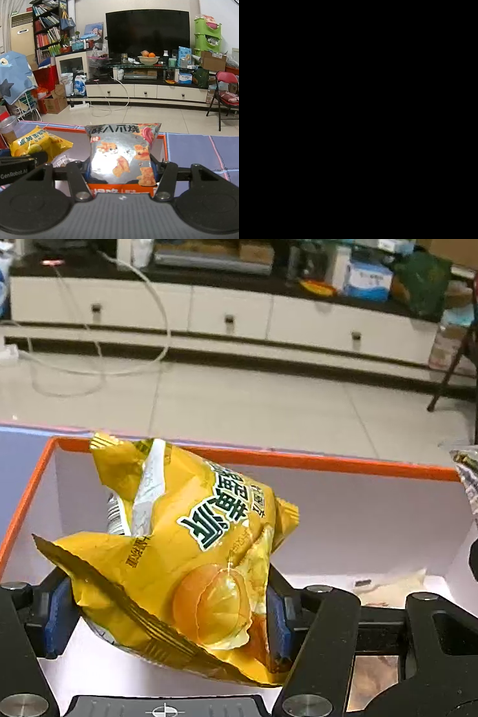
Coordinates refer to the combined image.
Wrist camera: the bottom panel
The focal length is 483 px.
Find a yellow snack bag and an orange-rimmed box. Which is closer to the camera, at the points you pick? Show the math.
Yellow snack bag: pixel (181, 559), depth ≈ 12.0 cm
Orange-rimmed box: pixel (290, 466), depth ≈ 27.2 cm
Compare the depths: 12.0 < 27.2
Closer: yellow snack bag
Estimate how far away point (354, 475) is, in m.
0.273
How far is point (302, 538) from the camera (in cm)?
30.0
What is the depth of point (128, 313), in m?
1.458
